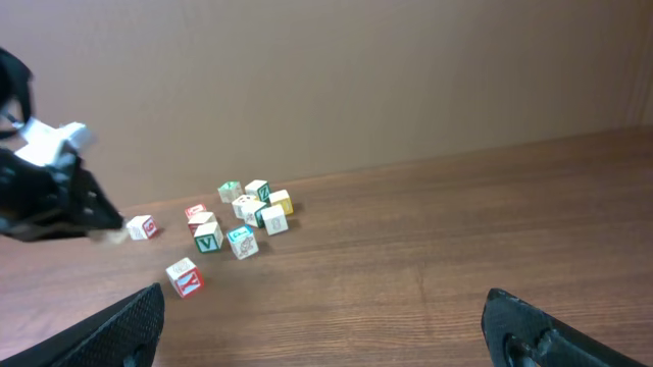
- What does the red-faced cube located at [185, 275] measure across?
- ~3.1cm
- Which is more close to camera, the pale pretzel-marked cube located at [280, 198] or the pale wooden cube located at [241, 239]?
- the pale wooden cube
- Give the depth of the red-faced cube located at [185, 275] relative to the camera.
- ~38.4cm
